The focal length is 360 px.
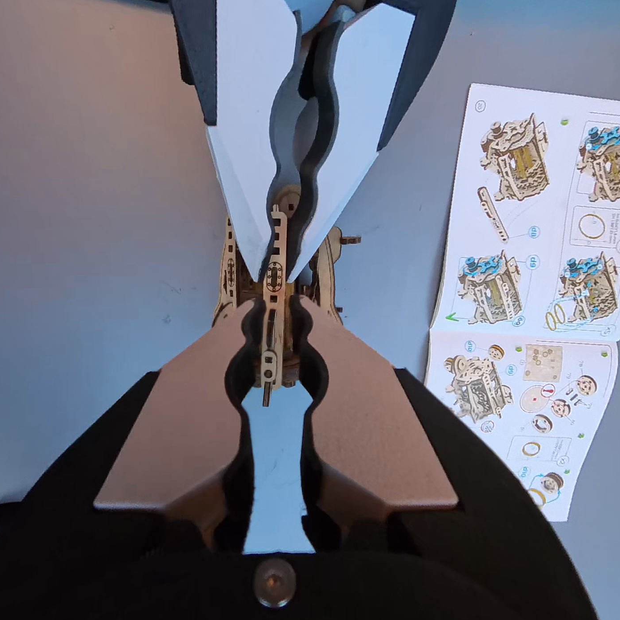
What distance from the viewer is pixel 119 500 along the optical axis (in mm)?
60

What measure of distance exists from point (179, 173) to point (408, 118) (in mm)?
145

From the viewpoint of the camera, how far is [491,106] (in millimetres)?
242

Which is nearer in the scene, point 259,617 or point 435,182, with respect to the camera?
point 259,617

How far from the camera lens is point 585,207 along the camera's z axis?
0.854 feet

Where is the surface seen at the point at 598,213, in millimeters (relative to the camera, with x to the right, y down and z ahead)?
(190, -62, 262)

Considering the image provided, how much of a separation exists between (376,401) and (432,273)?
186 mm

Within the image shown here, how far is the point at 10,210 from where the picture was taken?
0.207 meters

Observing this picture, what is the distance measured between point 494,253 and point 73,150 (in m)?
0.273

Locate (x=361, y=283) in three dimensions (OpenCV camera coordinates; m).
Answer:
(0.033, -0.016, 0.248)

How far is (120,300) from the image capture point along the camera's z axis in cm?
22.5

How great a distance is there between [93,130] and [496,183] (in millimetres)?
252

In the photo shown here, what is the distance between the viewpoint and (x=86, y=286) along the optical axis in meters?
0.221

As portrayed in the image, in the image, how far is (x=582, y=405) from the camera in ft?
0.922

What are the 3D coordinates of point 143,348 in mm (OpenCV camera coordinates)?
(-114, 27, 232)

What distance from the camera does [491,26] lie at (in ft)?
0.769

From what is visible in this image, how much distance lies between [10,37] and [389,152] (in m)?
0.225

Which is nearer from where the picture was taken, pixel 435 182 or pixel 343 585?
pixel 343 585

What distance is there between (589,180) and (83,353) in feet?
1.160

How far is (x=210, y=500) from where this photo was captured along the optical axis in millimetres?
65
